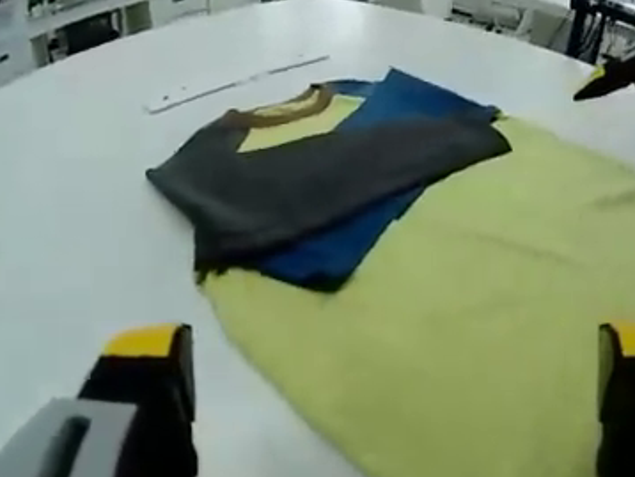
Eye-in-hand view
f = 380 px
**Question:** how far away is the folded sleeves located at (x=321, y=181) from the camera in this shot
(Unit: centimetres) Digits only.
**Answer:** 29.2

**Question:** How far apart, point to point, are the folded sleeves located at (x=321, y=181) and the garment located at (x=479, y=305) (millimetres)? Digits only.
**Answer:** 152

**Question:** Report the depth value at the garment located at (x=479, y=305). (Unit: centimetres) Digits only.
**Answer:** 20.5

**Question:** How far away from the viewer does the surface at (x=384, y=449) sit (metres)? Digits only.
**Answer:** 0.154

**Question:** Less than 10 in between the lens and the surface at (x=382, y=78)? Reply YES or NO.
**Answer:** NO

